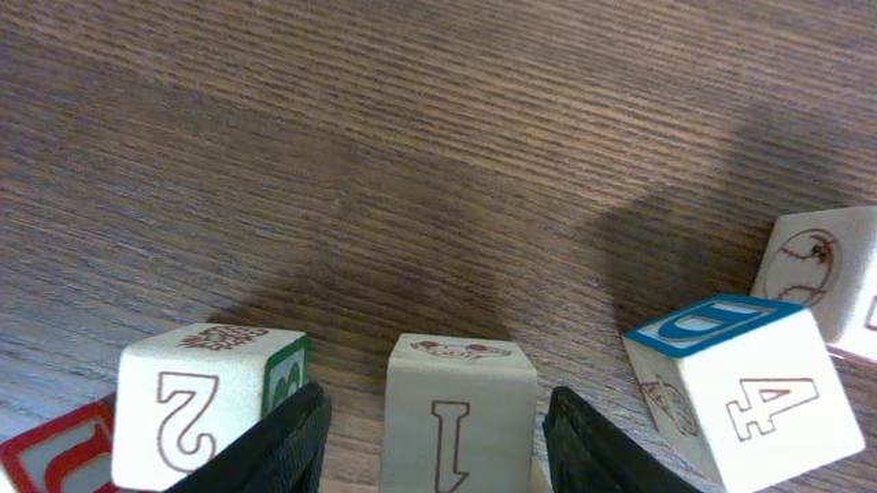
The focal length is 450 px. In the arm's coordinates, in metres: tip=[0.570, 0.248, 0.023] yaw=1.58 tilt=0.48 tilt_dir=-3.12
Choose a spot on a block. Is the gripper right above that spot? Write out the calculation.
Block: pixel (742, 388)
Spot straight below the gripper: (433, 408)
Gap right in the image ≈ 0.061 m
Gap up in the image ≈ 0.006 m
Image right, in the arm's axes = (cos(yaw), sin(yaw)) = (cos(1.58), sin(1.58)) = (-0.009, 1.000)
Image up, in the arm's axes = (-sin(yaw), cos(yaw)) = (-1.000, -0.009)
Move = gap right × image right + gap up × image up = 0.061 × (-0.009, 1.000) + 0.006 × (-1.000, -0.009) = (-0.007, 0.061) m
New position = tip + move = (0.570, 0.248) + (-0.007, 0.061) = (0.563, 0.309) m
Distance to move = √((-0.007)² + 0.061²) = 0.061 m
Lined up (within 0.02 m)? 0.061 ≥ 0.02, so no
